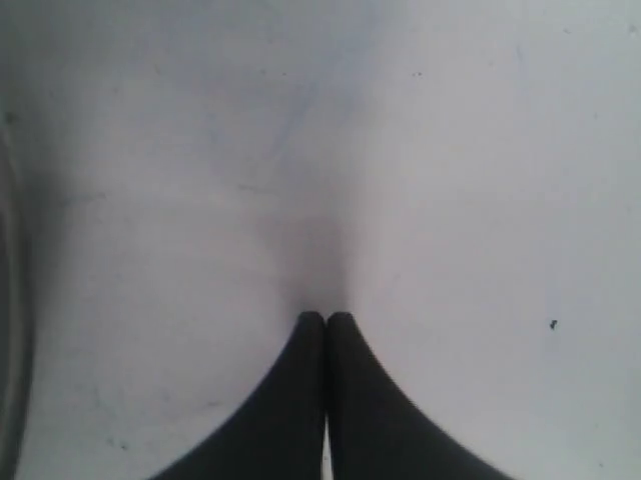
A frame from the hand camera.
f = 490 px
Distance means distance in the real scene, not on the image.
The distance from the spot at pixel (496, 76) to the spot at pixel (46, 146) is 4.7 inches.
Comparing how far the spot at pixel (429, 425) and the spot at pixel (441, 307) are from the camera, the nearer is the spot at pixel (429, 425).
The straight-line distance between the spot at pixel (441, 307) and the spot at pixel (440, 230) is 0.8 inches.
The distance between the camera and the spot at pixel (440, 230) comes out to 5.3 inches.
